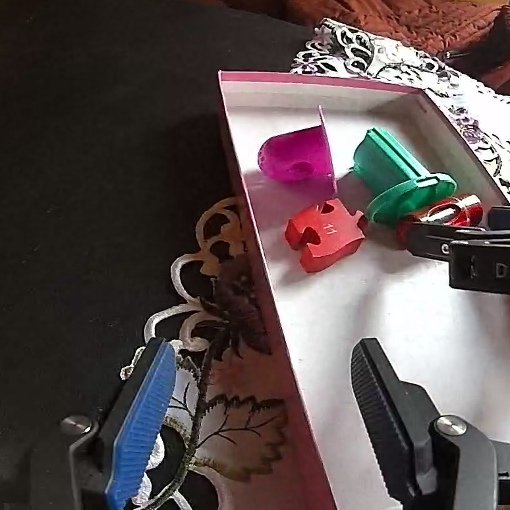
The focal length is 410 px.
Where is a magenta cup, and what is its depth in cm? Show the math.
Pixel: (291, 157)
Endpoints: (257, 162), (329, 149)
Apparent size = sqrt((329 - 257)^2 + (162 - 149)^2) = 73 px
Physical size ≈ 4.5 cm
Depth = focal length * physical size / apparent size = 410 * 4.5 / 73 = 25.3 cm
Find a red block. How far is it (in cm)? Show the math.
Pixel: (324, 231)
Endpoints: (313, 206), (342, 258)
Apparent size = sqrt((342 - 313)^2 + (258 - 206)^2) = 60 px
Physical size ≈ 3.4 cm
Depth = focal length * physical size / apparent size = 410 * 3.4 / 60 = 23.2 cm
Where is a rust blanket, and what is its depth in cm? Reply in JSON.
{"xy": [500, 43], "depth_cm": 60.4}
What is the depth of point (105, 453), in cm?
6.9
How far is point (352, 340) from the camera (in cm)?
20.0
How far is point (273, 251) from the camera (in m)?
0.227
